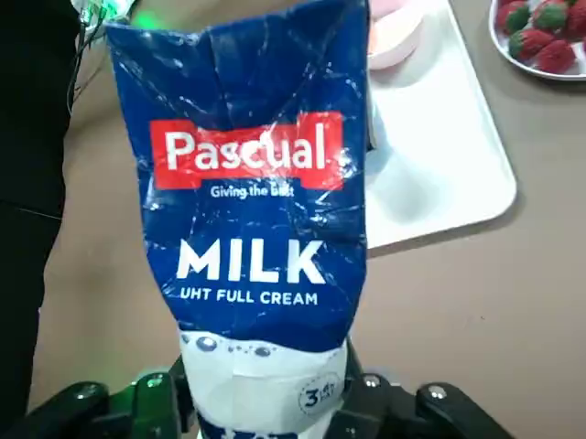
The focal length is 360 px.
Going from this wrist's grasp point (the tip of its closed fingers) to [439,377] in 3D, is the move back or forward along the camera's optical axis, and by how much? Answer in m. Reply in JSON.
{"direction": "forward", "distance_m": 0.196}

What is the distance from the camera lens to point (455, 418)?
3.46 inches

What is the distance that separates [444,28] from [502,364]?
0.381 meters

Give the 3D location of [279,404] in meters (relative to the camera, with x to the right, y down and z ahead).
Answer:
(-0.004, 0.048, 0.092)

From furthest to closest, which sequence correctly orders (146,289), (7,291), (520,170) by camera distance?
(7,291), (146,289), (520,170)

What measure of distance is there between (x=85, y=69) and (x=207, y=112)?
1.003 meters

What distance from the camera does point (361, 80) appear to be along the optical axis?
0.075 m

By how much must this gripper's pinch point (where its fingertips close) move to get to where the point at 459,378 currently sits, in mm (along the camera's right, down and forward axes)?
(170, 99, 188)

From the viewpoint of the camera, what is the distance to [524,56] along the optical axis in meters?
0.368

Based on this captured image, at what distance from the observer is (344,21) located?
7.3 cm

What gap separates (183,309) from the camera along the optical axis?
0.091 meters

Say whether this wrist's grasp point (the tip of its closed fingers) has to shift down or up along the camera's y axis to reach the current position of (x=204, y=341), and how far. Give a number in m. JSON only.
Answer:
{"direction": "up", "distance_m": 0.023}

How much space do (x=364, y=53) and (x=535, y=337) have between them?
353 millimetres

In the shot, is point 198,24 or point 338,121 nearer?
point 338,121

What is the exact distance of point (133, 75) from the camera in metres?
0.079

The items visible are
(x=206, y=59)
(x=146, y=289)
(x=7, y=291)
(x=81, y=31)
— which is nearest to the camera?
(x=206, y=59)

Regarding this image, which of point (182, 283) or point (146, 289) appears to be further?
point (146, 289)

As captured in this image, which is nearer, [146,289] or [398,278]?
[398,278]

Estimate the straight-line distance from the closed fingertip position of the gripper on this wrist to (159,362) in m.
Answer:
0.452

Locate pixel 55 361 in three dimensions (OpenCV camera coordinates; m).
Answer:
(-0.444, 0.262, 0.654)

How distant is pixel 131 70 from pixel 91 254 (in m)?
0.706

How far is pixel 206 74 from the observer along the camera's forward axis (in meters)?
0.078

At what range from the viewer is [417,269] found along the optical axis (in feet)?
1.270

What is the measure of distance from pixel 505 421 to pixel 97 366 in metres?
0.598

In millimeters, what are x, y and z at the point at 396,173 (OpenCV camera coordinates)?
(121, -57, 420)

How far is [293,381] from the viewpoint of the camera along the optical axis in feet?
0.295

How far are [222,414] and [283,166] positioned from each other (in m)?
0.071
